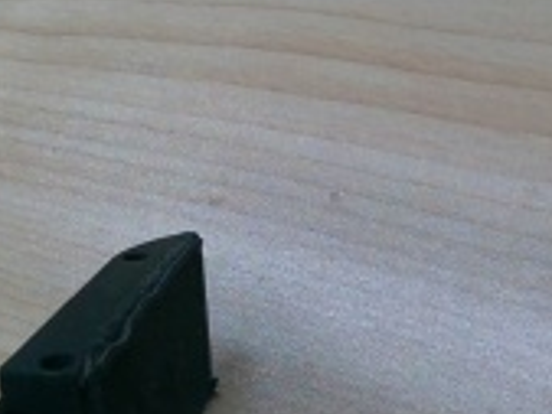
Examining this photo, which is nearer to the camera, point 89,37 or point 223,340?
point 223,340

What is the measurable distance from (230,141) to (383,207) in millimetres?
30

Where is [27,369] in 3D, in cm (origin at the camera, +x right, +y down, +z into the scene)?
(-2.1, 1.4, 6.3)

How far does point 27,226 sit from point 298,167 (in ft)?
0.149

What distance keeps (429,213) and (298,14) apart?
5.2cm

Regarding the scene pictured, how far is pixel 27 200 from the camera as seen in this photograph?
5.00 inches

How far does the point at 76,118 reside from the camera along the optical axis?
0.136 metres

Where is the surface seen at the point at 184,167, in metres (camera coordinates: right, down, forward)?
(-0.015, -0.007, 0.127)

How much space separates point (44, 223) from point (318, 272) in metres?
0.046

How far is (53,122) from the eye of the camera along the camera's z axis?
0.445 ft

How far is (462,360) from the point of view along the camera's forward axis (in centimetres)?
10.1

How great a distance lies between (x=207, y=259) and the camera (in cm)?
11.5

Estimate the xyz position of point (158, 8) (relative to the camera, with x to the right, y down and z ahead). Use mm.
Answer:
(-22, -39, 149)

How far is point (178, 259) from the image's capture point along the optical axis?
0.274 ft

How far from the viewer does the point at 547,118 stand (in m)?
0.122

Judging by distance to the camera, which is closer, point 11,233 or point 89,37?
point 11,233

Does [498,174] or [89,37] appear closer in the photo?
[498,174]

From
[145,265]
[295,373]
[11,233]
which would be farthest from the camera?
[11,233]

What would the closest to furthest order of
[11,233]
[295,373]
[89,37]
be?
[295,373]
[11,233]
[89,37]

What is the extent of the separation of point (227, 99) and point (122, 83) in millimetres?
20

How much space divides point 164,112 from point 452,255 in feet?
0.191

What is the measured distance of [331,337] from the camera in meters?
0.106

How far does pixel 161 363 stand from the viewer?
0.253 feet
